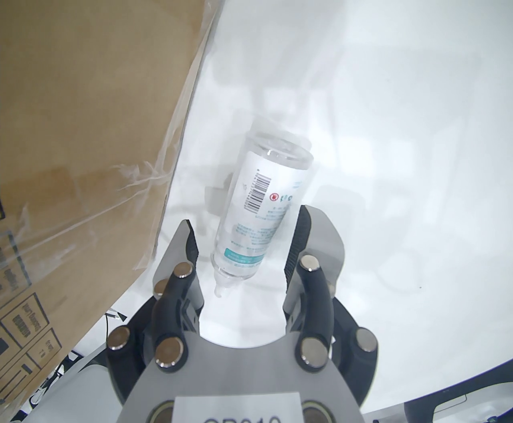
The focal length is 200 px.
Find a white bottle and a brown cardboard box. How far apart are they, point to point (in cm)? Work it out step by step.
White bottle: pixel (271, 169), depth: about 9.8 cm
Brown cardboard box: pixel (95, 78), depth: about 6.0 cm
Gap in the image plane: about 6.7 cm
Depth gap = 9.8 - 6.0 = 3.8 cm
Straight-line distance = sqrt(gap in the image plane^2 + depth gap^2) = sqrt(6.7^2 + 3.8^2) = 7.7 cm
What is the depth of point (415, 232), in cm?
13.4
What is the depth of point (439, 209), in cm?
12.3
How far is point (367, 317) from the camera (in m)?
0.183
